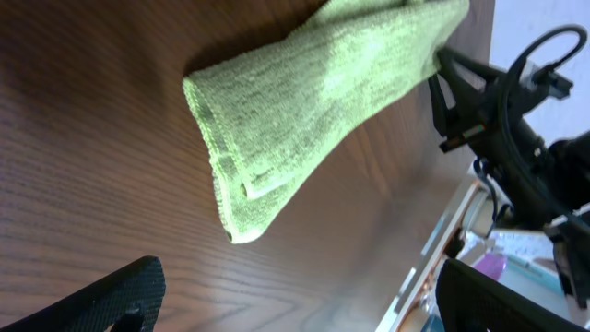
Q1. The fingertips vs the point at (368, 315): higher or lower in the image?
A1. higher

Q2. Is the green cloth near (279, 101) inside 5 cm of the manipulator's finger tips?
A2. no

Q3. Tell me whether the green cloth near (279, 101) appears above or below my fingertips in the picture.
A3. above

